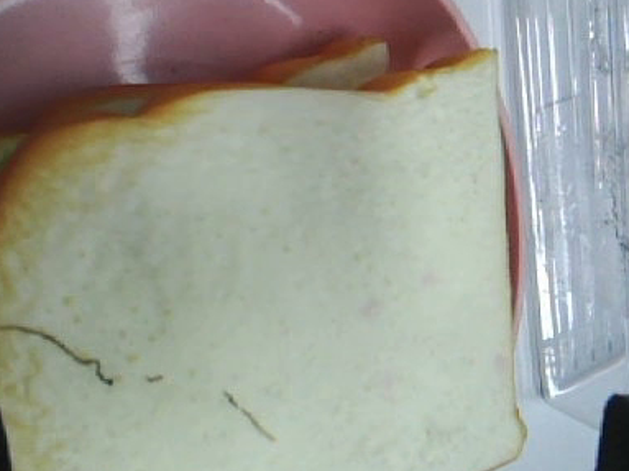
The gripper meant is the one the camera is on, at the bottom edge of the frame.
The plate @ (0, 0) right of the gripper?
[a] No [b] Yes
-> a
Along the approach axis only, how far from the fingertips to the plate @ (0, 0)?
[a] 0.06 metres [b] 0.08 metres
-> b
